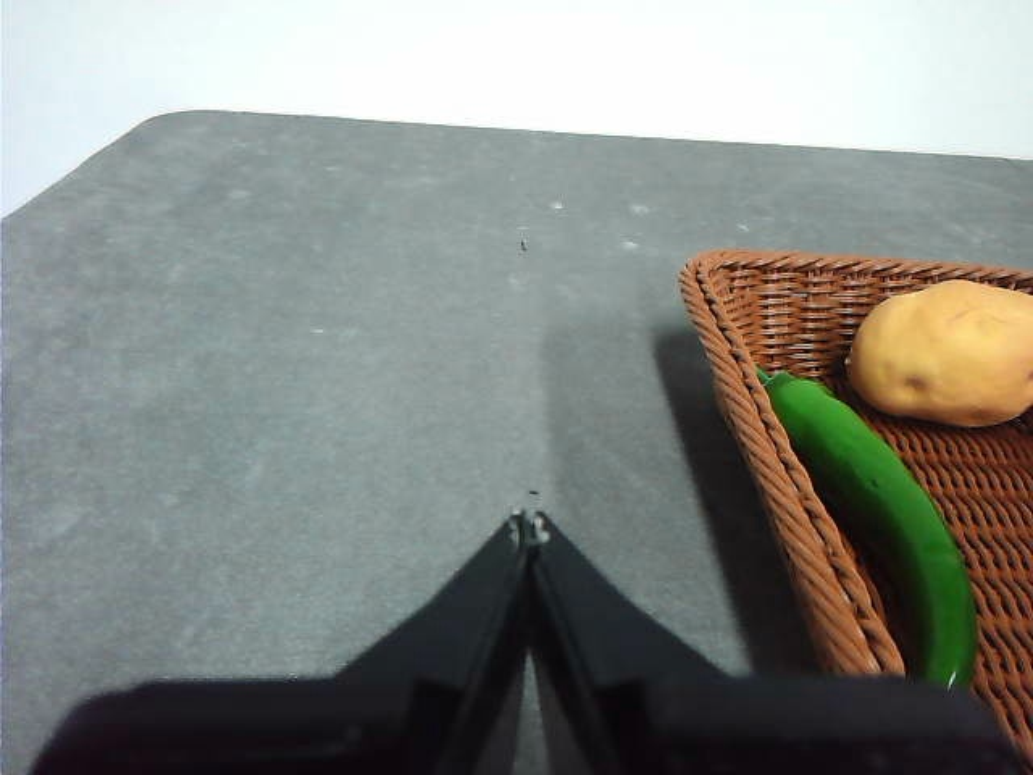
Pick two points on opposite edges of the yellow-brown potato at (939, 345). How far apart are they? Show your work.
True span ≈ 6.2 cm
Edge pixels: (939, 283), (939, 423)
Span in the image = 423 − 283 = 140 px
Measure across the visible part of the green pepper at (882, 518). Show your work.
True span ≈ 2.9 cm
Edge pixels: (852, 534), (927, 495)
Span in the image = √((927 − 852)² + (534 − 495)²) = 85 px
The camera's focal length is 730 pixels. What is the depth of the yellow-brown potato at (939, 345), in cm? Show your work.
Depth = focal length × true span ÷ span in the image = 730 × 6.2 ÷ 140 = 32.3 cm
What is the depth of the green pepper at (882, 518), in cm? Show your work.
Depth = focal length × true span ÷ span in the image = 730 × 2.9 ÷ 85 = 24.9 cm
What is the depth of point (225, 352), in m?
0.37
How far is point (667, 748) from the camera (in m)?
0.05
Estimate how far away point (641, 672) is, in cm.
7.9
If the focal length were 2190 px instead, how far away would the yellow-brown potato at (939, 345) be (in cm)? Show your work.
Depth = focal length × true span ÷ span in the image = 2190 × 6.2 ÷ 140 = 97.0 cm
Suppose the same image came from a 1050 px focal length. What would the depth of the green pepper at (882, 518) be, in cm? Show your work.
Depth = focal length × true span ÷ span in the image = 1050 × 2.9 ÷ 85 = 35.8 cm
